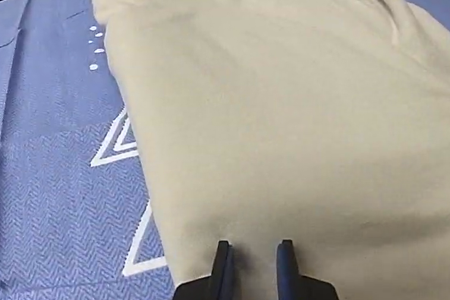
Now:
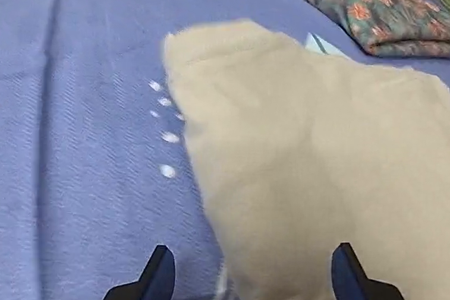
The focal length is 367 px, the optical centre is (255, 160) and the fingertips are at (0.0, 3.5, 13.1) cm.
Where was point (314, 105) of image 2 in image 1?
[206, 10]
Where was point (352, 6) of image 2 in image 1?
out of view
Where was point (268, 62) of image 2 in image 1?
out of view
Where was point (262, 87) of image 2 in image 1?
[158, 0]
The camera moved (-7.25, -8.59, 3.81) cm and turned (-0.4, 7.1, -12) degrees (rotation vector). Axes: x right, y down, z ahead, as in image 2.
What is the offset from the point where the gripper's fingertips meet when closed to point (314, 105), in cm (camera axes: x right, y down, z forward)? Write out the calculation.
Same point in image 1: (206, 10)
Lens distortion: noticeable, but triangulation still works here
Without the rotation = (206, 10) rotated by (0.4, -7.1, 12) degrees = (192, -8)
Disparity in x = 192 - 314 = -122 px
Pixels from centre = 192 - 255 = -63 px
Depth = (focal length × move right - pixels from centre × move ahead) / disparity = (367 × (-7.25) - (-63) × 3.81) / (-122) = (-2660.75 - (-240.03)) / (-122) = -2420.72 / (-122) = 19.8 cm
Right of the camera = (x - centre x) × depth / focal length = (314 - 255) × 19.8 / 367 = 3.2 cm
Down from the camera = (y - centre y) × depth / focal length = (105 - 160) × 19.8 / 367 = -3.0 cm
Offset = (right, down, depth) - fingertips = (3.2, -3.0, 19.8) - (0.0, 3.5, 13.1) = (3.2, -6.5, 6.7) cm
Between the fingers? no
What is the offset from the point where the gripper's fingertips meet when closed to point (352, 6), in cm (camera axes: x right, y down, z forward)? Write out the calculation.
Same point in image 1: out of view, so can't triangulate
Depth by eye ≈ 29.7 cm
Right of the camera ≈ 8.6 cm
Down from the camera ≈ -13.7 cm
Offset = (right, down, depth) - fingertips = (8.6, -13.7, 29.7) - (0.0, 3.5, 13.1) = (8.6, -17.2, 16.6) cm
Between the fingers? no
